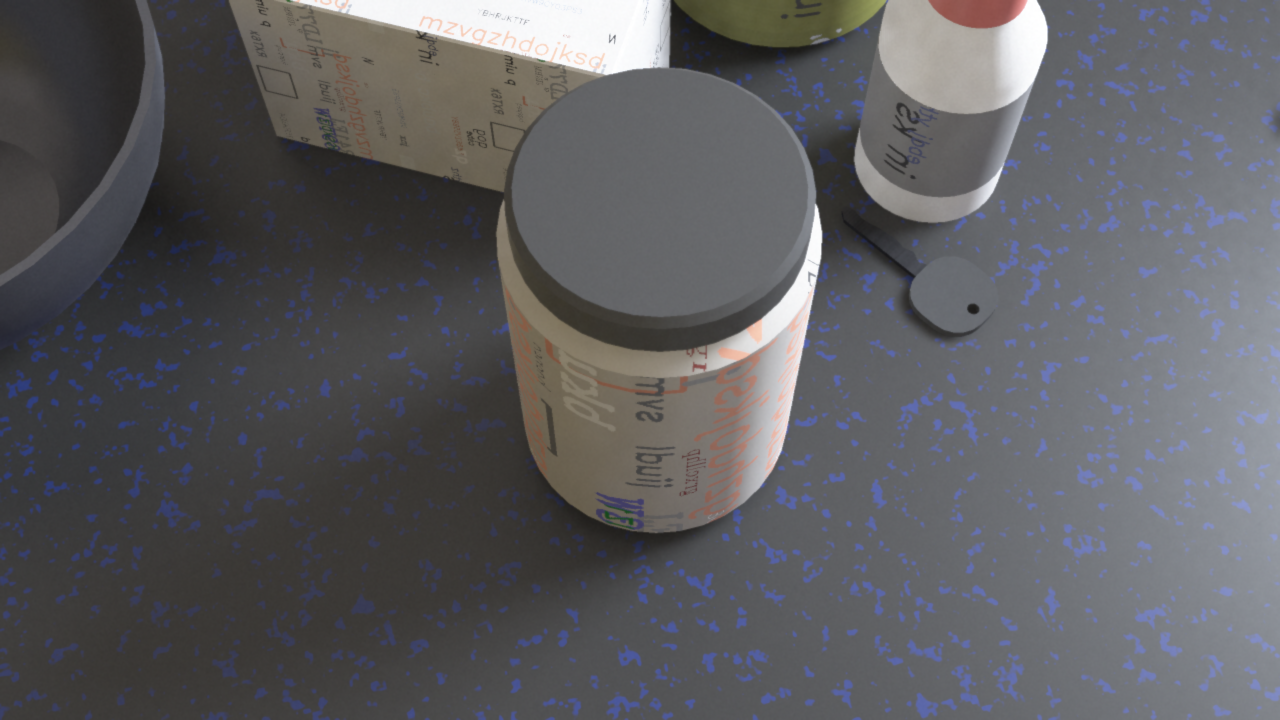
**what depth is the jar at pixel column 658, row 293 at
(in mm) Roughly is fine.**
348 mm.

**Depth reading at the spot at pixel column 60, row 211? (in mm) Roughly is fine.**
503 mm.

**In three-dimensional space, how far apart are the jar at pixel column 658, row 293 and the spot at pixel column 133, row 294? (in mm) Roughly is fine.**
220 mm.

**Estimate how far from the lens the spot at pixel column 227, row 250 is. (in mm) Roughly is fine.**
501 mm.

**Could you estimate how far the spot at pixel column 755, row 368 is from the camera? (in mm) Roughly is fine.**
373 mm.

**The spot at pixel column 133, row 294 — depth? (in mm) Roughly is fine.**
493 mm.

**What's the camera's distance to the spot at pixel column 99, row 265? (in mm) Roughly is fine.**
445 mm.

**please estimate depth for the spot at pixel column 281, row 19
(in mm) Roughly is fine.**
461 mm.

